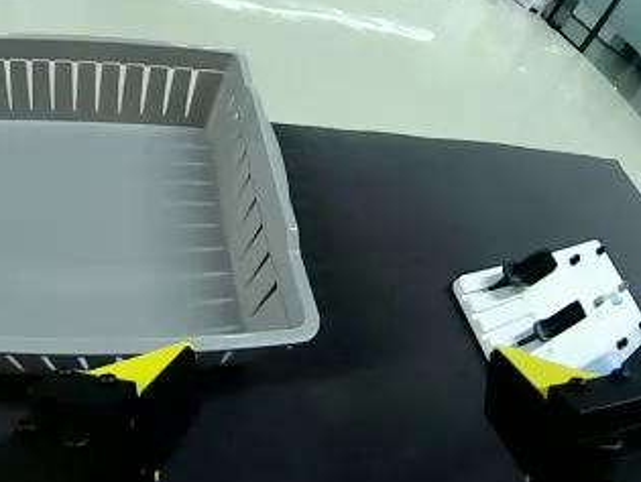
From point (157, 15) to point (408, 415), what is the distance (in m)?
2.152

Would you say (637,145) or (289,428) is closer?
(289,428)

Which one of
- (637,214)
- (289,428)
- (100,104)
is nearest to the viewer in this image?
(289,428)

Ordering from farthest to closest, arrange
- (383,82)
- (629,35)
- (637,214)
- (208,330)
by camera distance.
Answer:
1. (629,35)
2. (383,82)
3. (637,214)
4. (208,330)

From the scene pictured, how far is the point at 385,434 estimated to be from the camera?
0.853 feet

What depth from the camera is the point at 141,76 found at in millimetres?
317

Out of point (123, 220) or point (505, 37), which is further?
point (505, 37)

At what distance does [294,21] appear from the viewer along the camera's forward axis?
2.171 meters

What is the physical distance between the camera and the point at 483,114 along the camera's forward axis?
2.235 m

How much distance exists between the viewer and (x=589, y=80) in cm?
371.8

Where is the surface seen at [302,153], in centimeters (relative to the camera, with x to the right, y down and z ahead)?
(-1.8, -8.1, 39.4)

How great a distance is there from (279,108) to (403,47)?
122.7 centimetres

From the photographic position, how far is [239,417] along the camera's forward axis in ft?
0.776

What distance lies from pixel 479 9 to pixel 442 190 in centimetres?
415.3

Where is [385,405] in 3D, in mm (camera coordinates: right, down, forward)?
(42, 112, 273)

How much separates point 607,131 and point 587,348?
3447mm

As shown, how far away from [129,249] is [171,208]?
0.050 m

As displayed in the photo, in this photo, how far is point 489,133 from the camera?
212.5cm

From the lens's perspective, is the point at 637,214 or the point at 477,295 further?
the point at 637,214

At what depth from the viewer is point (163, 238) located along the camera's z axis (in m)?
0.298

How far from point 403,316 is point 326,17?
2.444 meters

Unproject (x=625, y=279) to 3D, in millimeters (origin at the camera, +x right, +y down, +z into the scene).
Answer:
(411, 64, 475)

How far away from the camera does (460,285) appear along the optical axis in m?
0.357
